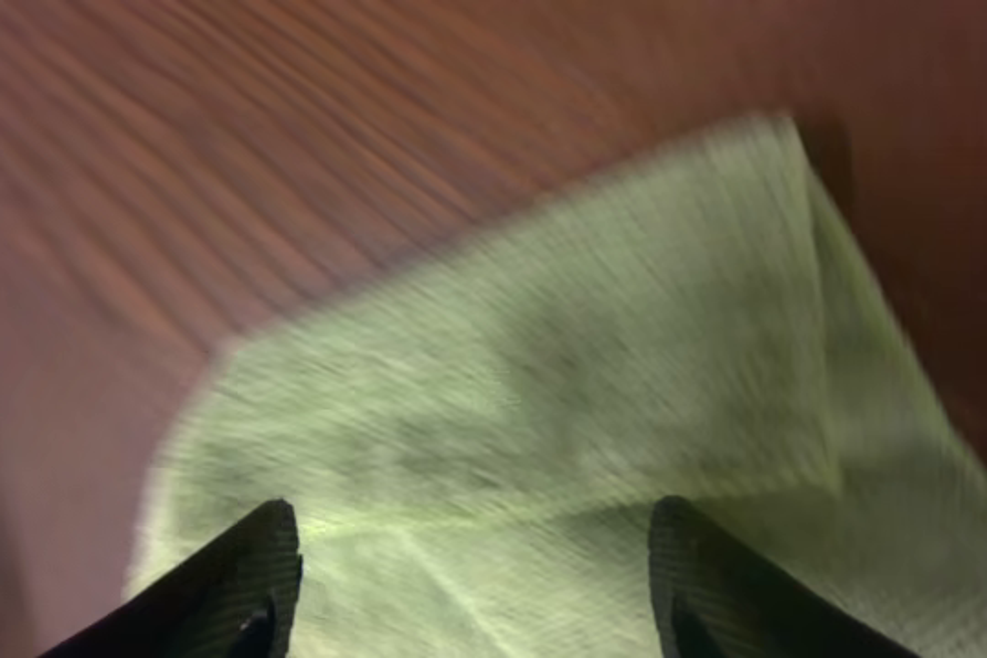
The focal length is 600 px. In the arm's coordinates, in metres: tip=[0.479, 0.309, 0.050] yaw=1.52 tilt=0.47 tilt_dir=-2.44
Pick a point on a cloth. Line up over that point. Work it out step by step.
Cloth: pixel (644, 350)
Spot straight below the gripper: (528, 464)
Error right in the picture ≈ 0.025 m
Error up in the picture ≈ 0.027 m
Picture right, in the arm's axes = (cos(yaw), sin(yaw)) = (cos(1.52), sin(1.52)) = (0.051, 0.999)
Picture up, in the arm's axes = (-sin(yaw), cos(yaw)) = (-0.999, 0.051)
Move = error right × picture right + error up × picture up = 0.025 × (0.051, 0.999) + 0.027 × (-0.999, 0.051) = (-0.026, 0.026) m
New position = tip + move = (0.479, 0.309) + (-0.026, 0.026) = (0.453, 0.335) m
Length of the move = √((-0.026)² + 0.026²) = 0.037 m
Lined up to begin with (within 0.02 m)? 0.037 ≥ 0.02, so no
